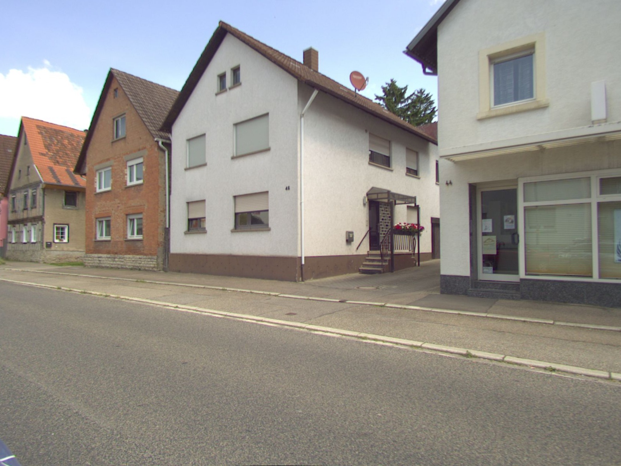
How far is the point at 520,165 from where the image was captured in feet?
28.3

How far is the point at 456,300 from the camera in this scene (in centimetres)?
870

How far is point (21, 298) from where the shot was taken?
1069 centimetres

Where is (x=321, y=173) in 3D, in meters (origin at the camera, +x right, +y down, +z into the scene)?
(0.37, -2.03, 13.56)

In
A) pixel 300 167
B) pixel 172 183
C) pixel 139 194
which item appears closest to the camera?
pixel 300 167

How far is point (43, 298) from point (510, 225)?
13.0 m

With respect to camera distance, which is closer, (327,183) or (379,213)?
(327,183)

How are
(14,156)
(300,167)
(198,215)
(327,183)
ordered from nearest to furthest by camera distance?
(300,167) → (327,183) → (198,215) → (14,156)

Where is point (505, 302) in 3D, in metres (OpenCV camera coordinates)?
(4.03, 1.40, 8.36)

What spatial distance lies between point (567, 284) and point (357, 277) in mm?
6982

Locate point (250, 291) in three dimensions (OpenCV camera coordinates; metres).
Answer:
(-1.71, 1.61, 10.98)

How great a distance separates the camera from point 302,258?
12535mm

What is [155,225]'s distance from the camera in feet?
58.1

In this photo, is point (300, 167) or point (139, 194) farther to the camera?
point (139, 194)

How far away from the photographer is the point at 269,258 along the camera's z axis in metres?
13.3

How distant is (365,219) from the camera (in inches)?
619

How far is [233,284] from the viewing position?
1253 centimetres

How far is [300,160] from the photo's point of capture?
500 inches

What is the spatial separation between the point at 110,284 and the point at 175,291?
4137mm

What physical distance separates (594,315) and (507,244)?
12.2ft

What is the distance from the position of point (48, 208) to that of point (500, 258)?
100ft

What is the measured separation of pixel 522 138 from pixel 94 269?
21.9 meters

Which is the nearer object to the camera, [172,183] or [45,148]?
[172,183]
